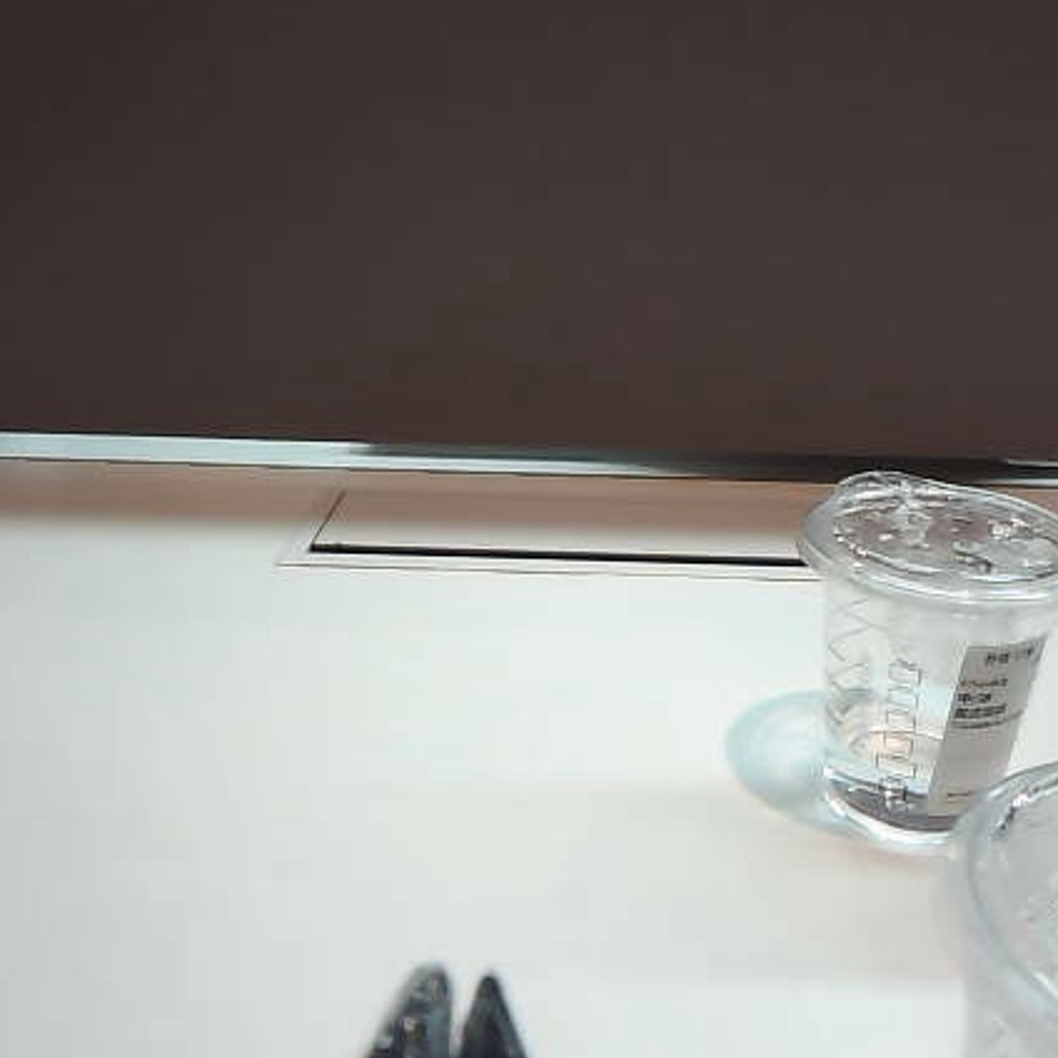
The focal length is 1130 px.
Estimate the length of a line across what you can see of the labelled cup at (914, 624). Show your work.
Physical size ≈ 12.5 cm
Opposite edges: (827, 799), (981, 491)
Apparent size = √((981 − 827)² + (799 − 491)²) = 344 px
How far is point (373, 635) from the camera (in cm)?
54.3
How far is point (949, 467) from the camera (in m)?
0.74
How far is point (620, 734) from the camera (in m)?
0.47
